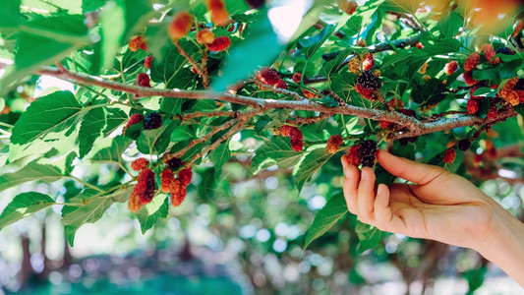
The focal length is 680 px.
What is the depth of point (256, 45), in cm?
42.4
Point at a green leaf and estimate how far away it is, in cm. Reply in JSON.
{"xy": [250, 52], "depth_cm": 42.2}
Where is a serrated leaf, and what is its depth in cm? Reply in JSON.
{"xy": [91, 210], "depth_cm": 66.0}
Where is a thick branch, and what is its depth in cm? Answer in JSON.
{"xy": [295, 106], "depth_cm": 61.0}
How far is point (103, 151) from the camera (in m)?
0.63
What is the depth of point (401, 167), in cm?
75.0
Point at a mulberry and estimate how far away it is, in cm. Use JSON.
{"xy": [145, 186], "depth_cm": 59.6}
